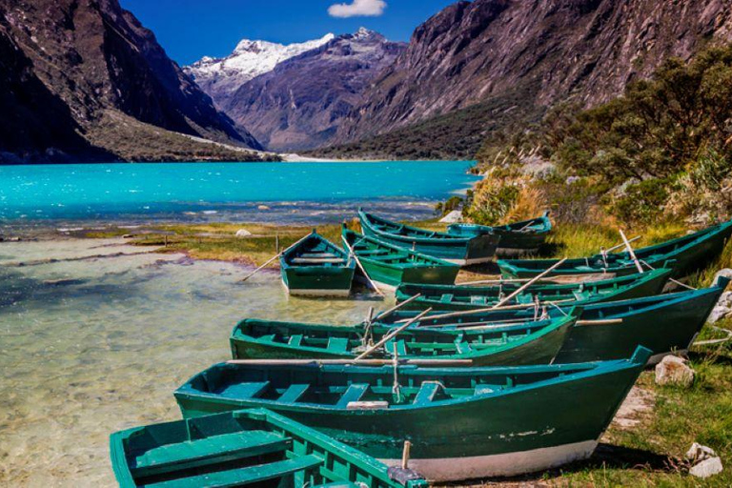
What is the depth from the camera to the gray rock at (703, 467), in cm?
600.4
